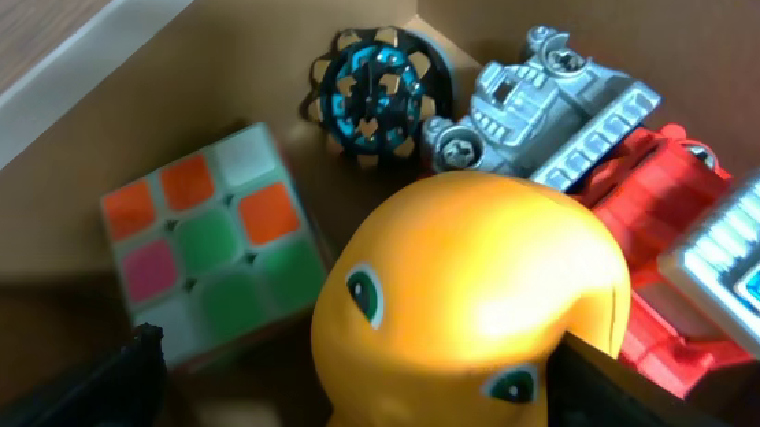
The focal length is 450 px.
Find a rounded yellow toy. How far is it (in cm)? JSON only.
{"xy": [478, 270], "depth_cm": 7.8}
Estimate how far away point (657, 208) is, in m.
0.10
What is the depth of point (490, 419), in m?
0.08
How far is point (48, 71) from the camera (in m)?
0.10
